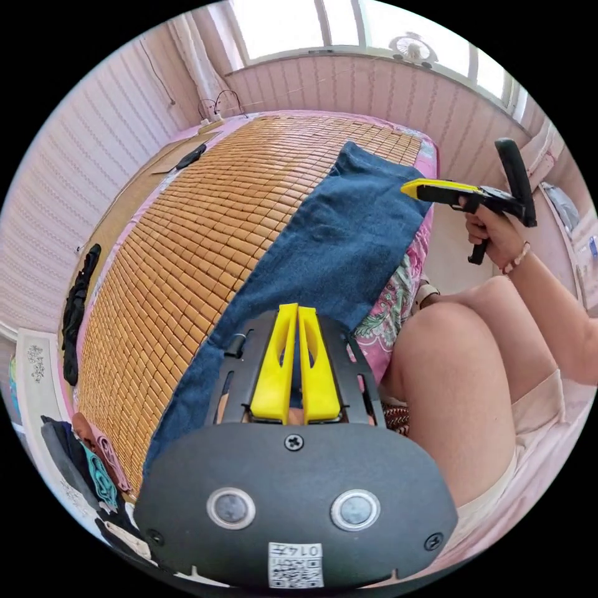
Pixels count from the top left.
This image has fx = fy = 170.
Estimate depth: the spot at (163, 418). Report lengths in centimetres. No need to be exact.
Along the camera's viewing axis, the spot at (163, 418) is 27cm out.
Estimate depth: the spot at (377, 281). Report lengths in centimetres. No need to be exact.
Along the camera's viewing axis, the spot at (377, 281) is 30cm out.
Estimate depth: the spot at (355, 198). Report lengths in centimetres. No need to be exact.
Along the camera's viewing axis, the spot at (355, 198) is 34cm out.
Estimate depth: the spot at (177, 318). Report lengths in centimetres. No need to be exact.
Along the camera's viewing axis, the spot at (177, 318) is 36cm out.
Estimate depth: the spot at (395, 328). Report lengths in centimetres. No need to be exact.
Along the camera's viewing axis, the spot at (395, 328) is 31cm out.
Estimate depth: the spot at (323, 383). Report lengths in centimetres. No need to be exact.
Along the camera's viewing axis, the spot at (323, 383) is 7cm out.
Distance of the spot at (201, 265) from the lens? Report lengths in centimetres. No need to be exact.
The camera is separated from the spot at (201, 265) by 39cm.
Distance, the spot at (163, 418) to the spot at (177, 318)? Report lengths in centimetres. No need to be exact.
The spot at (177, 318) lies at a distance from the spot at (163, 418) of about 24cm.
